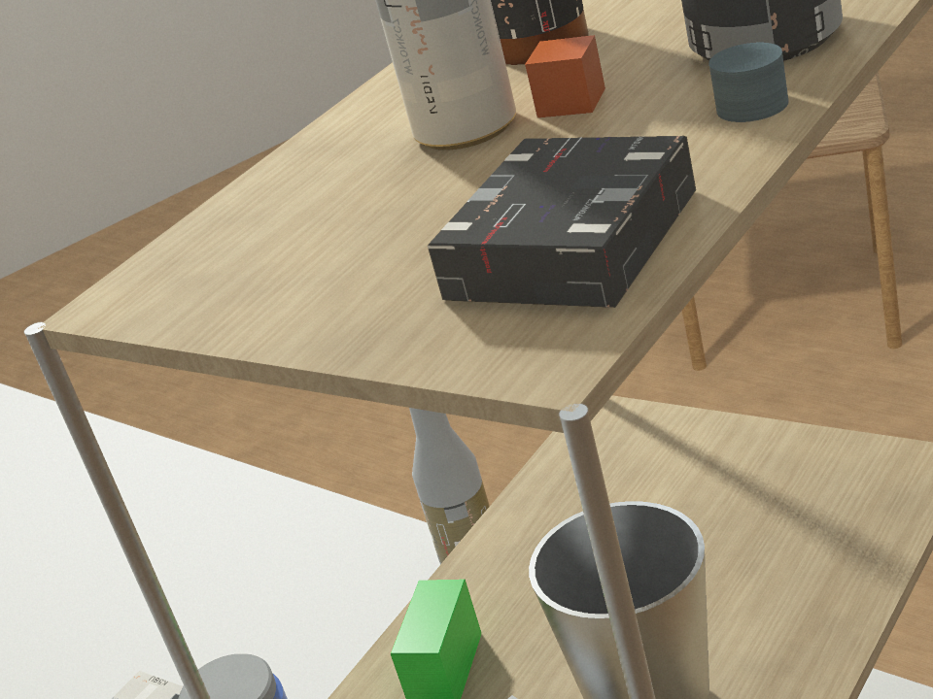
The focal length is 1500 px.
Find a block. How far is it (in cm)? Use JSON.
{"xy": [566, 77], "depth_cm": 72.3}
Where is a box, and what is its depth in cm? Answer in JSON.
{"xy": [565, 221], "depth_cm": 57.8}
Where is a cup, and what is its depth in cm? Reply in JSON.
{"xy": [651, 576], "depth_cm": 80.3}
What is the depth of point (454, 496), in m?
1.346
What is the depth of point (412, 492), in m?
2.882
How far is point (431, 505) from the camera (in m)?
1.357
